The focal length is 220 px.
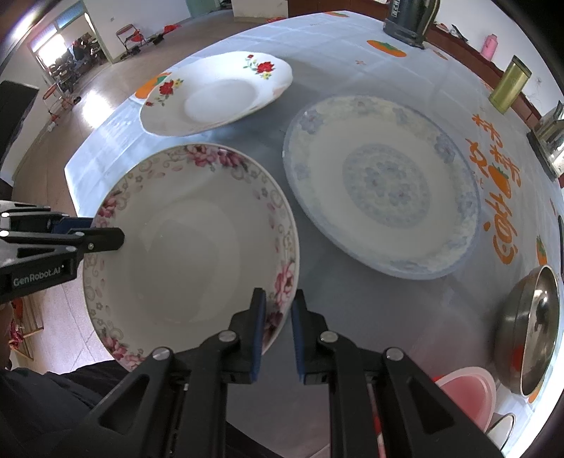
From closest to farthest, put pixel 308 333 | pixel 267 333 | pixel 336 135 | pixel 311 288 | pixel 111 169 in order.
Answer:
pixel 308 333, pixel 267 333, pixel 311 288, pixel 336 135, pixel 111 169

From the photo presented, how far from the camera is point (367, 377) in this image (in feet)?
0.208

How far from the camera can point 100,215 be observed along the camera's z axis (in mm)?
136

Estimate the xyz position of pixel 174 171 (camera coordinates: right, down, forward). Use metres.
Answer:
(-0.082, -0.056, 0.155)

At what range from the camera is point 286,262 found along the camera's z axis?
4.82 inches

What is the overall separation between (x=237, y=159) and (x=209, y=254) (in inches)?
2.72

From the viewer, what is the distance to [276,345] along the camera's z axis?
0.437 ft

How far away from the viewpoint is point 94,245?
117 mm

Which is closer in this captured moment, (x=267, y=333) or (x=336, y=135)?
(x=267, y=333)

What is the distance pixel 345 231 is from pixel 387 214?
44 millimetres

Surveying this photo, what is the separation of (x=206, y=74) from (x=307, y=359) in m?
0.321

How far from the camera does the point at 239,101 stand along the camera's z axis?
0.667 ft

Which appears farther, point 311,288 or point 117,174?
point 117,174

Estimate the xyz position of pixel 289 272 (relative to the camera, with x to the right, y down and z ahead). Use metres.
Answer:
(0.008, 0.017, 0.117)

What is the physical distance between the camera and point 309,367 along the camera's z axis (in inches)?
2.60

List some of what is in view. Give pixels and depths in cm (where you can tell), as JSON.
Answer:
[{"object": "blue-patterned plate", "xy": [384, 204], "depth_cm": 15.3}, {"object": "steel bowl", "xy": [532, 331]}, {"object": "green tin", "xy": [509, 85]}, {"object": "red-flowered plate", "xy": [219, 99], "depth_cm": 20.8}, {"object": "pink bowl", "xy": [469, 395]}]

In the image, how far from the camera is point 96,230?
120mm

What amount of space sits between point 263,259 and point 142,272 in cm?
9.9
